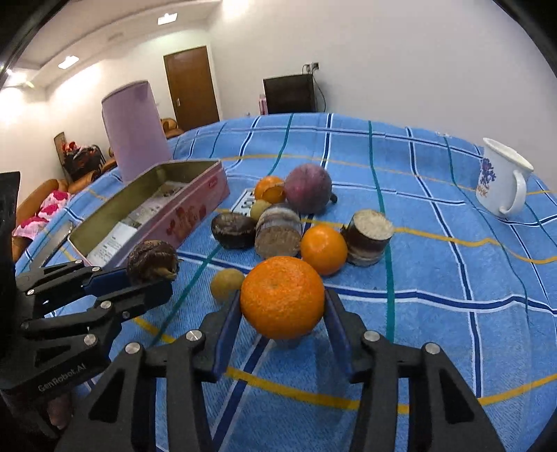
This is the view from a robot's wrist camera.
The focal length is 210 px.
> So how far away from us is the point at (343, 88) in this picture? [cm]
About 129.3 cm.
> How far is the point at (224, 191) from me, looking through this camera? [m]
0.264 m.
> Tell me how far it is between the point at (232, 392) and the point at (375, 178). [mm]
Around 292 mm.
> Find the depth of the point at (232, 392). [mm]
98 mm from the camera.
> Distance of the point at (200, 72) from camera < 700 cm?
yes
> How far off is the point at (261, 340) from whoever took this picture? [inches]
I'd estimate 4.9 in.
